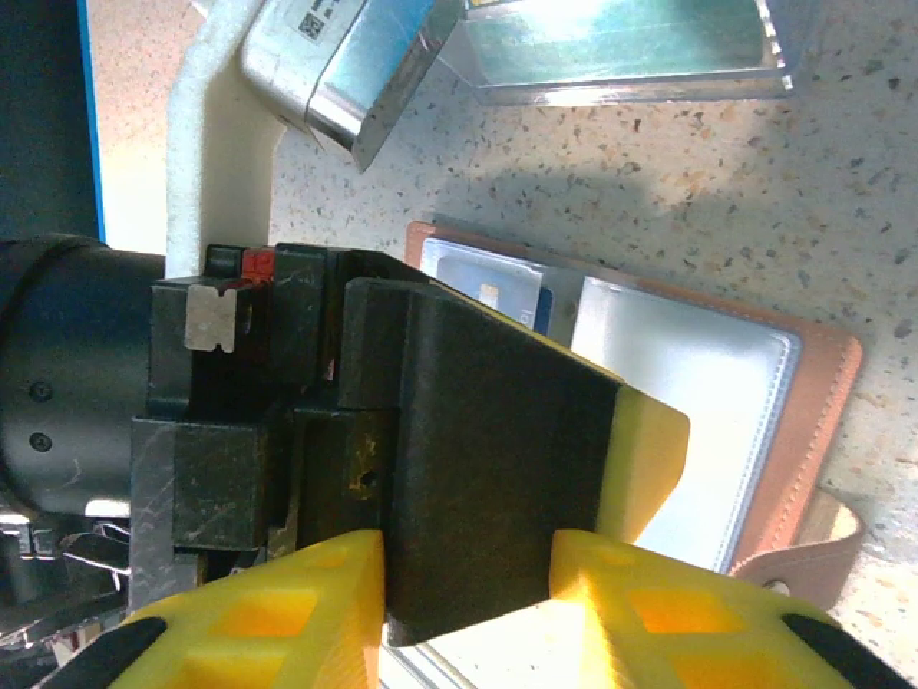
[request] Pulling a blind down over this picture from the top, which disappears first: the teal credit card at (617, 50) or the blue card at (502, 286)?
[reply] the teal credit card
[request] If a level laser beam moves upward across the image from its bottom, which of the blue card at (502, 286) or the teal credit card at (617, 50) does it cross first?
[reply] the blue card
